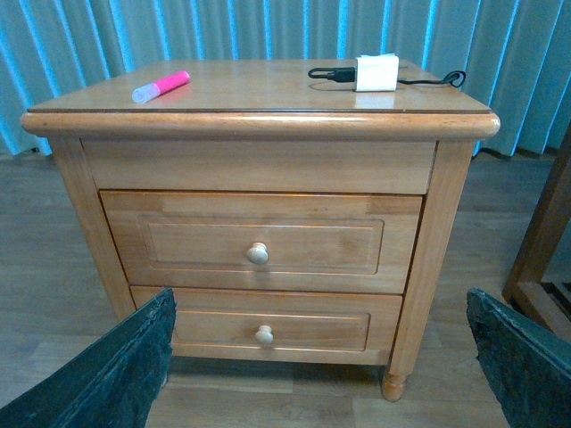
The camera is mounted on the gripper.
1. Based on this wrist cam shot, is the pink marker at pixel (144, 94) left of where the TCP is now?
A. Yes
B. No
A
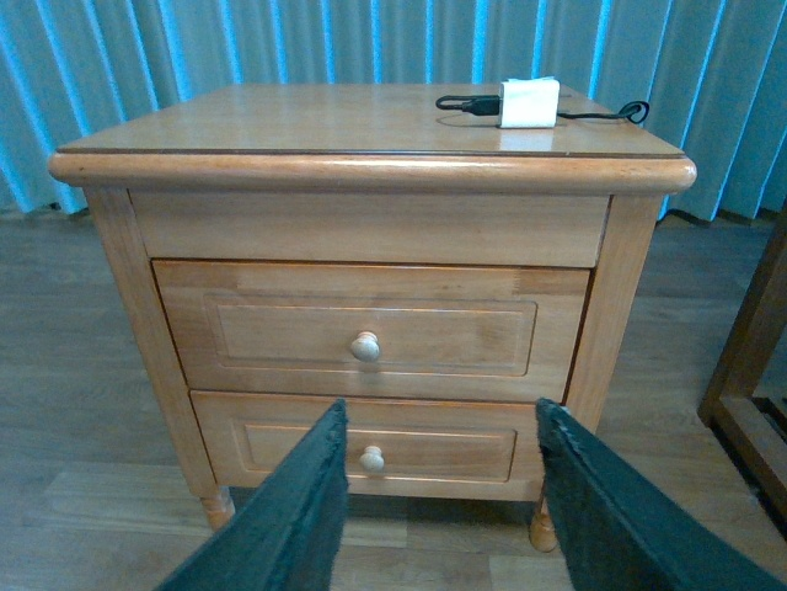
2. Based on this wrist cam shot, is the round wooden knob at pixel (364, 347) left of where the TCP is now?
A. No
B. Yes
B
